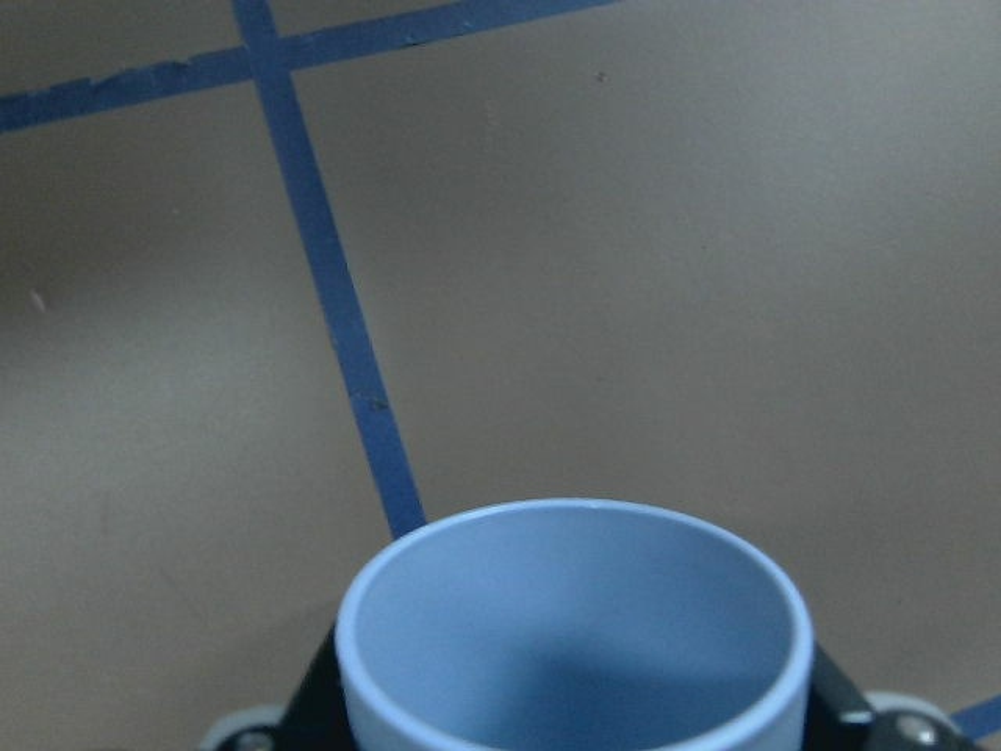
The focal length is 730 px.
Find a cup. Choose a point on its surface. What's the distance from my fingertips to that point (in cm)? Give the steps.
Where the fingertips would meet: pixel (557, 639), depth ≈ 16.0 cm
Cup: pixel (554, 625), depth ≈ 20.7 cm
Forward = object depth - fingertip depth = 20.7 - 16.0 = 4.7 cm
Right of the fingertips ≈ 0.3 cm
Down from the fingertips ≈ 1.3 cm
Distance = sqrt(forward^2 + right^2 + down^2) = sqrt(4.7^2 + 0.3^2 + 1.3^2) = 4.9 cm
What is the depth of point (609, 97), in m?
0.216
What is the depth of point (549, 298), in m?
0.209
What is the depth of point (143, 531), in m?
0.190
